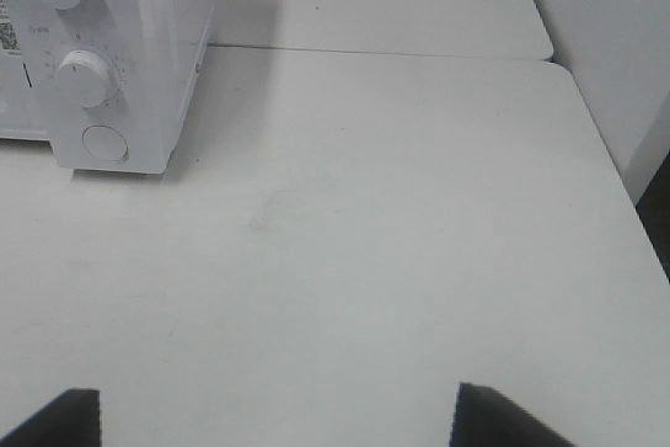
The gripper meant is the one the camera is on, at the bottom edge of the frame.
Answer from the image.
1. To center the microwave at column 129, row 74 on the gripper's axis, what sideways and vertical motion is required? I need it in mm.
left by 100 mm, up by 46 mm
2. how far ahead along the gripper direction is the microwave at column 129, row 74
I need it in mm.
376 mm
